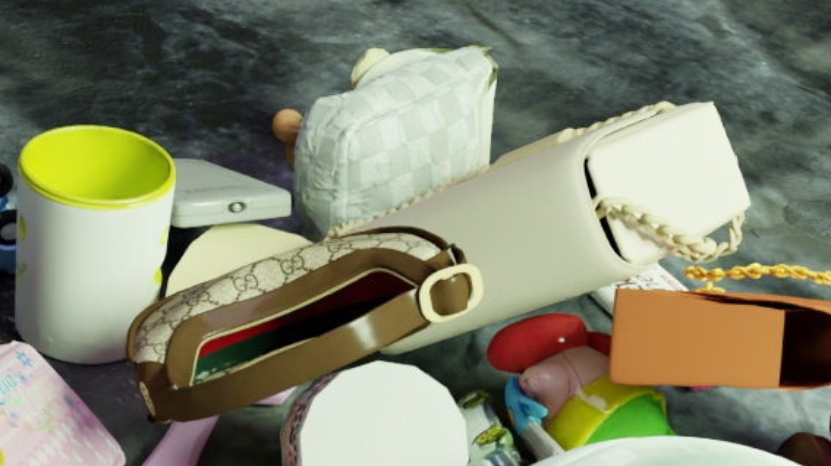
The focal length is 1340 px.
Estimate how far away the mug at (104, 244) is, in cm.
73.7
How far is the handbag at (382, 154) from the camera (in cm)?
88.7
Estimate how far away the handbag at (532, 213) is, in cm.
74.9
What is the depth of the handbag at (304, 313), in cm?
62.2
